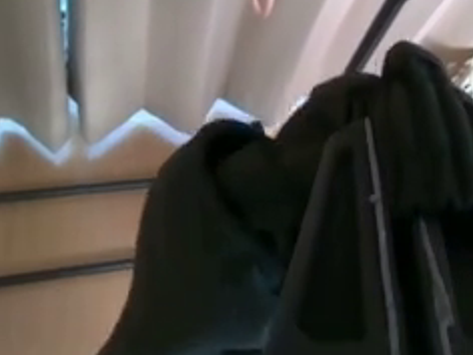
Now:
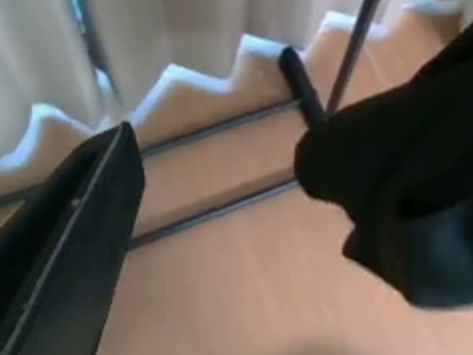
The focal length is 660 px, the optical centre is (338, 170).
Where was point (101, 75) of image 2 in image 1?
[72, 105]
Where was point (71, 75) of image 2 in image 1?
[45, 99]
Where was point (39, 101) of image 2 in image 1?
[6, 116]
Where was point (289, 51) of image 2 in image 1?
[257, 124]
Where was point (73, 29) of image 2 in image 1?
[58, 58]
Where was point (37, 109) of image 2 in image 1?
[2, 123]
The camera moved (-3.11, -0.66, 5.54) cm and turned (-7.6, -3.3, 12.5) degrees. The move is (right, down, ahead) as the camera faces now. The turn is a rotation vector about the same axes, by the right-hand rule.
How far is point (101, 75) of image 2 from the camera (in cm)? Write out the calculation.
In image 1: (72, 105)
Lens distortion: small
With the camera's turn undone = (72, 105) rotated by (7.6, 3.3, -12.5) degrees = (94, 73)
Shift in x = 94 - 101 = -7 px, too small to triangulate
Estimated depth: about 117.9 cm
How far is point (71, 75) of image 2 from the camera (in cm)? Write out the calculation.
In image 1: (45, 99)
Lens distortion: small
With the camera's turn undone = (45, 99) rotated by (7.6, 3.3, -12.5) degrees = (67, 73)
Shift in x = 67 - 71 = -4 px, too small to triangulate
Estimated depth: about 111.6 cm
